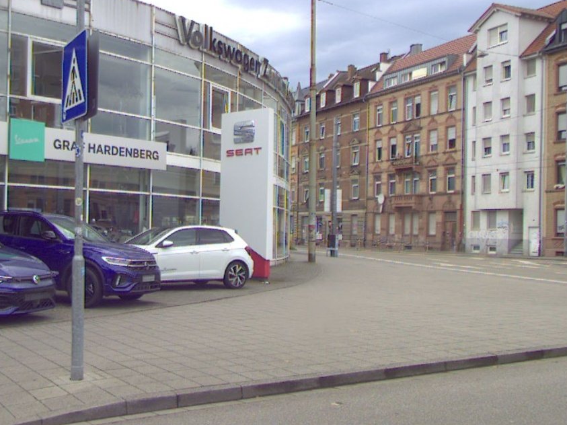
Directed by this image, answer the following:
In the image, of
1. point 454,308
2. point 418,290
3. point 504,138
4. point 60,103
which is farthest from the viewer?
point 504,138

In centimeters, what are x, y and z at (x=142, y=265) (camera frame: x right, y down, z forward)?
(-244, 89, 1125)

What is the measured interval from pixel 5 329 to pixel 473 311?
326 inches

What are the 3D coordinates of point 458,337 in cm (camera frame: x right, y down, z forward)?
(226, 161, 947)

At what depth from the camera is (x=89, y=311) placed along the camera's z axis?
388 inches

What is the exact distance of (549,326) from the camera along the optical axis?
36.7 ft

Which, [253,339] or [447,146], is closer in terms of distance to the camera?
[253,339]

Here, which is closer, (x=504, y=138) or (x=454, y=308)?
(x=454, y=308)

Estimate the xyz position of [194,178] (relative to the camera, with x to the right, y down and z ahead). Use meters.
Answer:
(-2.68, -0.98, 19.76)

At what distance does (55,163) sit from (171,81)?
19.7 feet

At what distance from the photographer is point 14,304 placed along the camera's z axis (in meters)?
8.61

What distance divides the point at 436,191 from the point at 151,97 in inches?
1781

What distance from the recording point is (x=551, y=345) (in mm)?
9800

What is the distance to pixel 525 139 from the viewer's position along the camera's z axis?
54.4 m

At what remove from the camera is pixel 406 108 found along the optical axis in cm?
6587

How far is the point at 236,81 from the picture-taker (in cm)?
2376

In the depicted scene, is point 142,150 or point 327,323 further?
point 142,150

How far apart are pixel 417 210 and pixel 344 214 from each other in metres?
10.9

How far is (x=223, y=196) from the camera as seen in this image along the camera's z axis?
19167 mm

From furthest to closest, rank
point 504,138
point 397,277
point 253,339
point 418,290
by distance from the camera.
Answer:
point 504,138 → point 397,277 → point 418,290 → point 253,339

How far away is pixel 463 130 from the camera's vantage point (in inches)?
2334

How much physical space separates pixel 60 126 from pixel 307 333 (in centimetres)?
459

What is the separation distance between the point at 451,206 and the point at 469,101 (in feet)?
27.7
